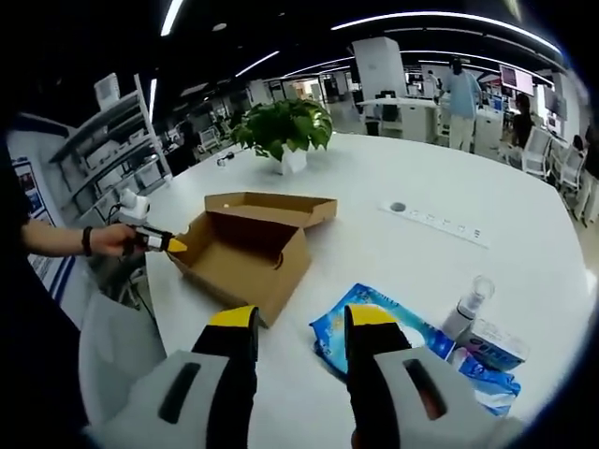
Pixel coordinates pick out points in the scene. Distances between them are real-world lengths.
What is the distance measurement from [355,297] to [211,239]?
1.295ft

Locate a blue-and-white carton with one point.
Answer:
(491,351)

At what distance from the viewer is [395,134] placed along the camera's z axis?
3345mm

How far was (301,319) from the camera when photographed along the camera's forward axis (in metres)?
0.286

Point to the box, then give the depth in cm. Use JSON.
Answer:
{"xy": [246, 257], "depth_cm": 42.6}

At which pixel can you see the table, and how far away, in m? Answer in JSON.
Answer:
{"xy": [374, 242], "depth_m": 0.379}

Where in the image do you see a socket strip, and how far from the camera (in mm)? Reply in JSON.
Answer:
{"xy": [439, 224], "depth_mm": 367}

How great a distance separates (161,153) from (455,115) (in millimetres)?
3378

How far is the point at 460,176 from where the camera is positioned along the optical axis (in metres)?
0.498

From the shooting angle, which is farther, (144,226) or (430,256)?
(144,226)

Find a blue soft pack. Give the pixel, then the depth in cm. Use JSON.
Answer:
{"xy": [418, 329], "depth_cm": 19.1}

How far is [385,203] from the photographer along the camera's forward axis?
47.5 centimetres

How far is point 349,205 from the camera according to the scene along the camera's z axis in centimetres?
50.4

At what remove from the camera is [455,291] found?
0.784 ft

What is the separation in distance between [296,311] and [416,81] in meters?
5.621

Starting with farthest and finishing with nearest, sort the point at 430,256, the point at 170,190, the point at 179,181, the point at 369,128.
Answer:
the point at 369,128 → the point at 179,181 → the point at 170,190 → the point at 430,256

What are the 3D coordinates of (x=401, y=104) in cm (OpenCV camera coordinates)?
(149.9, -174.4, 228.9)

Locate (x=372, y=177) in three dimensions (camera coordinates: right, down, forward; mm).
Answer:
(232, -142, 601)

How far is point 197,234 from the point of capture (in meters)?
0.449

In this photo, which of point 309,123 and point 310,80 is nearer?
point 309,123

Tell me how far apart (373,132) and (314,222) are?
3.852 metres

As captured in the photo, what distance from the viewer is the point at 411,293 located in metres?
0.269

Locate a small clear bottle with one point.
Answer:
(468, 304)
